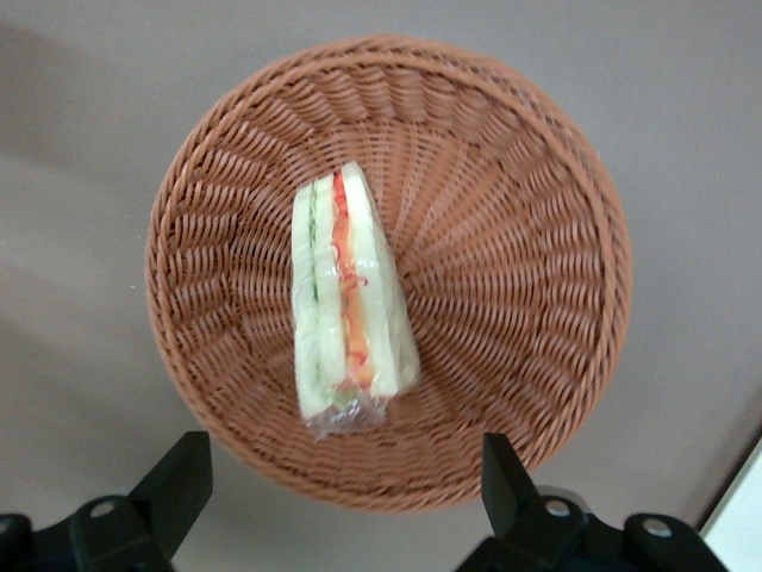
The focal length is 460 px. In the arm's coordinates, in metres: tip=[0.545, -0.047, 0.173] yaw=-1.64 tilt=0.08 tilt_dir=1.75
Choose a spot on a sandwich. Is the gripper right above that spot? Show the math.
Sandwich: at (348, 304)
Where the gripper would land: (366, 385)
Error right in the picture ~ -0.011 m
Error up in the picture ~ 0.032 m
Picture right, in the arm's axes = (cos(yaw), sin(yaw)) = (cos(-1.64), sin(-1.64)) = (-0.069, -0.998)
Picture up, in the arm's axes = (-sin(yaw), cos(yaw)) = (0.998, -0.069)
Move = error right * picture right + error up * picture up = -0.011 * (-0.069, -0.998) + 0.032 * (0.998, -0.069) = (0.033, 0.009) m
New position = tip + move = (0.545, -0.047) + (0.033, 0.009) = (0.578, -0.038) m
Length of the move = sqrt(0.033**2 + 0.009**2) = 0.034 m
Lined up (within 0.02 m)? 0.034 >= 0.02, so no
